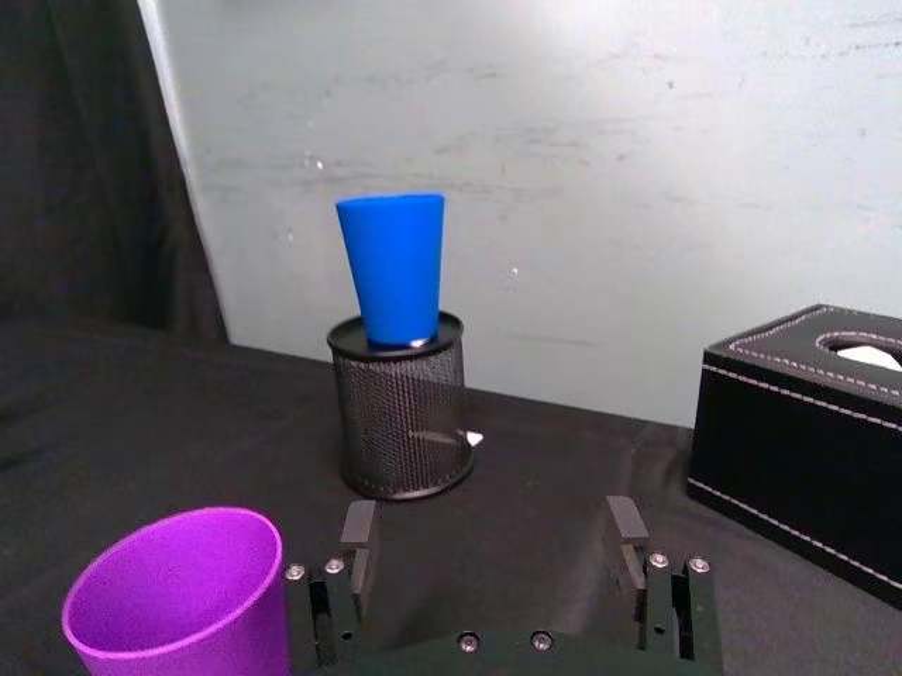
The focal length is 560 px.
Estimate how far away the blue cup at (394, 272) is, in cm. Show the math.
Physical size ≈ 5.1 cm
Edge pixels: (351, 272), (440, 272)
Size in pixels = 440 - 351 = 89 px
Depth = focal length * physical size / size in pixels = 560 * 5.1 / 89 = 32.1 cm
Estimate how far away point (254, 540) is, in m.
0.205
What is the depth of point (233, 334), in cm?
109.9
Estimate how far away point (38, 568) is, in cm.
30.1
